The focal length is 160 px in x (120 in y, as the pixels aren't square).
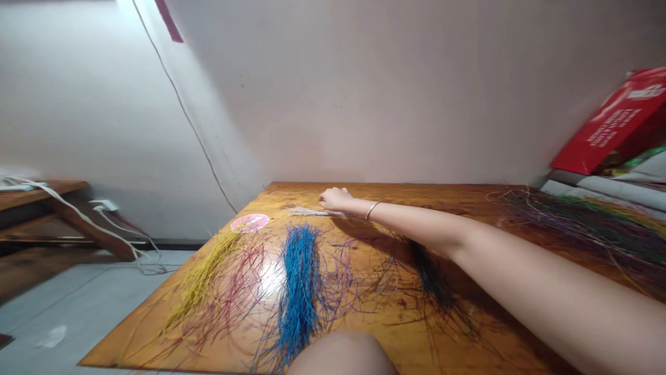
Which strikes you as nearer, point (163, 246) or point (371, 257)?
point (371, 257)

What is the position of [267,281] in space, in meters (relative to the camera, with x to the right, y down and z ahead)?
(-0.140, 0.243, 0.328)

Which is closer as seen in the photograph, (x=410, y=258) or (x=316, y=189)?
(x=410, y=258)

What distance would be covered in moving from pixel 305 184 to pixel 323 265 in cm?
51.5

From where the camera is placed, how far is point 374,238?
437 mm

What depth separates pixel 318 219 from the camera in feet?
1.68

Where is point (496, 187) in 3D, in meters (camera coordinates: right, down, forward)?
(0.696, -0.013, 0.719)

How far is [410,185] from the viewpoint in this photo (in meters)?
0.78

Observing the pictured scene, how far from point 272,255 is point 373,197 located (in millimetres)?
432

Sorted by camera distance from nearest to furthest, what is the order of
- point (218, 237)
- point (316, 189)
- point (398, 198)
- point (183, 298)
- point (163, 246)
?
point (183, 298) → point (218, 237) → point (398, 198) → point (316, 189) → point (163, 246)

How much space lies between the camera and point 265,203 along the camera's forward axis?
2.011ft

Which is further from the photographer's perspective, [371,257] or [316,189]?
[316,189]

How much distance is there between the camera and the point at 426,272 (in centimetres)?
32.2

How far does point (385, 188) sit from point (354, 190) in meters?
0.15

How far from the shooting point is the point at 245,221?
512 mm

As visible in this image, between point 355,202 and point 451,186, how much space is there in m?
0.62

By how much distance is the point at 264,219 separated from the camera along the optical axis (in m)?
0.52

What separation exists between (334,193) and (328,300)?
0.29m

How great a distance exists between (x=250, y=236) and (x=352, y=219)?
0.967ft

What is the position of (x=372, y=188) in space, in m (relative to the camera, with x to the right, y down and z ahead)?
(0.155, -0.007, 0.739)

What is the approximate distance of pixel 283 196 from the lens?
0.67 meters

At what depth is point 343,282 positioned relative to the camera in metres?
0.32

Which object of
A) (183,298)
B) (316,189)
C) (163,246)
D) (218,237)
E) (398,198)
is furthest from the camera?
(163,246)
